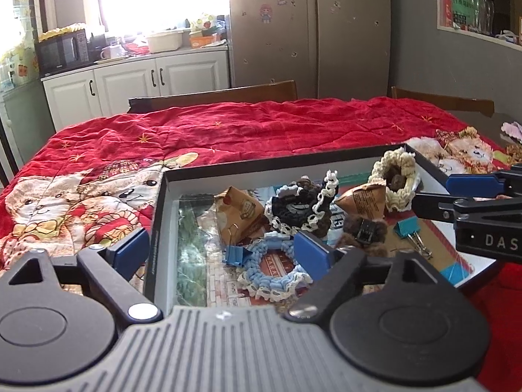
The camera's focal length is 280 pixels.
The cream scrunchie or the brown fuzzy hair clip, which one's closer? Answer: The brown fuzzy hair clip.
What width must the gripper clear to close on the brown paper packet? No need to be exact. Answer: ~43 mm.
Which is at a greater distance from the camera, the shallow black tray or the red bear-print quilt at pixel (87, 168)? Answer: The red bear-print quilt.
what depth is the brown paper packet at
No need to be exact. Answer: ~233 mm.
